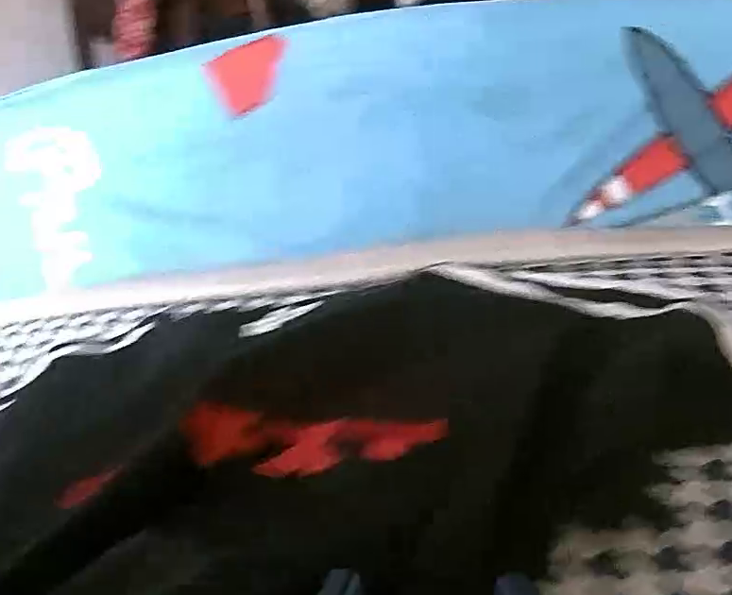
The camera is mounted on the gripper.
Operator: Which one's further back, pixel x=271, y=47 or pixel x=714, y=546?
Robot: pixel x=271, y=47
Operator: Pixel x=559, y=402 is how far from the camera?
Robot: 0.306 metres
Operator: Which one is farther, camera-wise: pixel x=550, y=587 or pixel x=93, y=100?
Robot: pixel x=93, y=100
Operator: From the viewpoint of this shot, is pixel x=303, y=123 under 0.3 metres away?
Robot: no
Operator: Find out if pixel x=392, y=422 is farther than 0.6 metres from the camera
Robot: no
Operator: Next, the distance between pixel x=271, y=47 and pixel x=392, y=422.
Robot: 0.301 metres
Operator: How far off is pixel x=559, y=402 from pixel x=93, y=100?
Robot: 0.418 metres
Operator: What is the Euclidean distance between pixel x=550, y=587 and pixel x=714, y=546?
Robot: 0.065 metres
